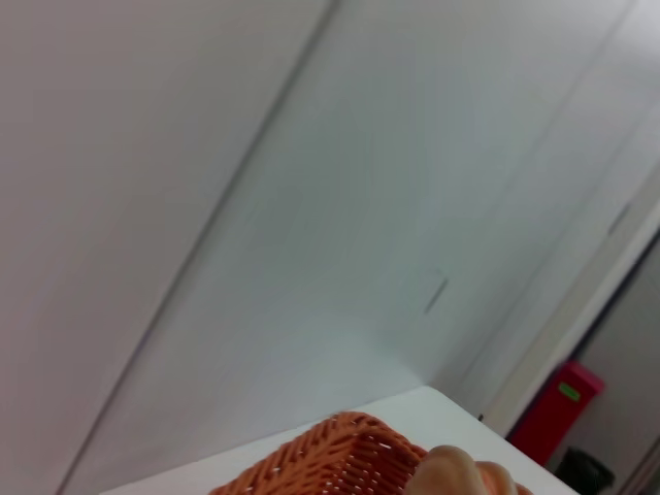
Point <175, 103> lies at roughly 25.4 cm from the camera.
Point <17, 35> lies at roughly 19.6 cm from the camera.
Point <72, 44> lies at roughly 21.0 cm from the camera.
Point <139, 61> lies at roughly 23.3 cm from the camera.
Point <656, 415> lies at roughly 162.1 cm from the camera.
